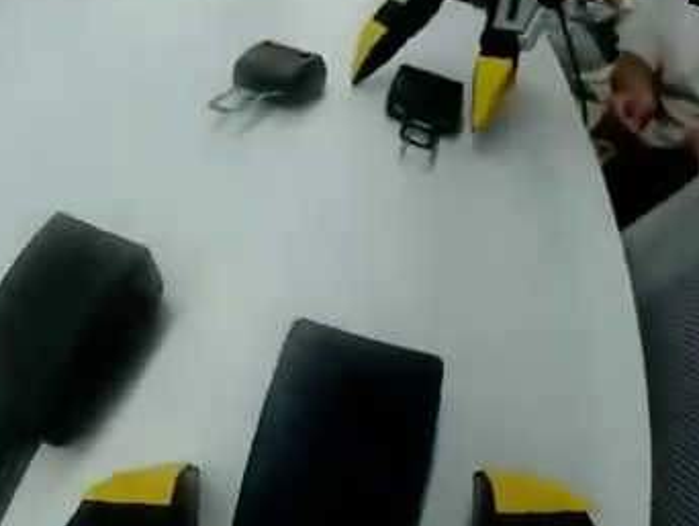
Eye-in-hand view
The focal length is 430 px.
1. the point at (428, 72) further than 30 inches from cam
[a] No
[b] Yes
[a] No
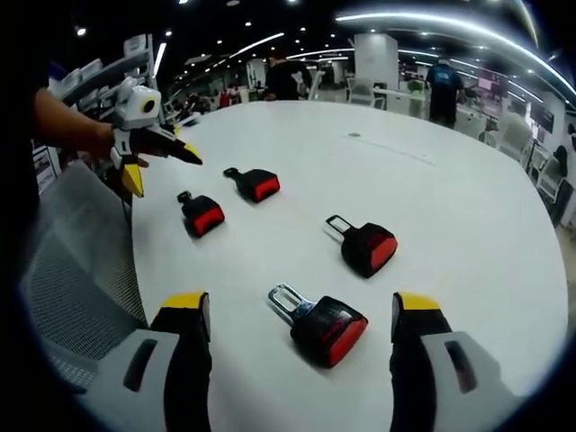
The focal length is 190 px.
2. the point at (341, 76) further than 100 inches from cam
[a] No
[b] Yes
[b] Yes
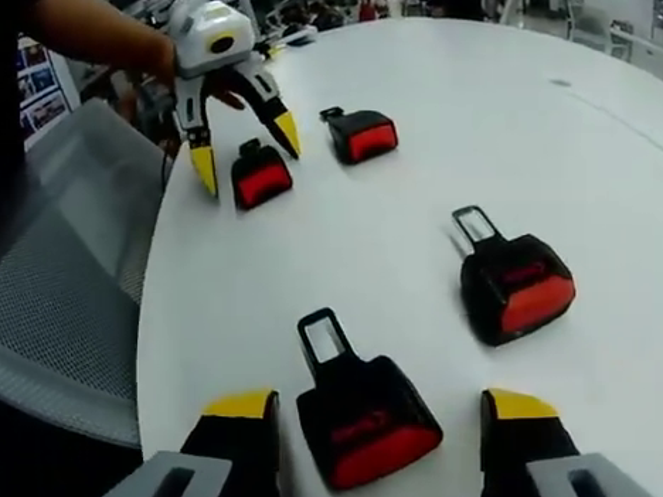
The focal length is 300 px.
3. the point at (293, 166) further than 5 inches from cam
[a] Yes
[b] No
[a] Yes
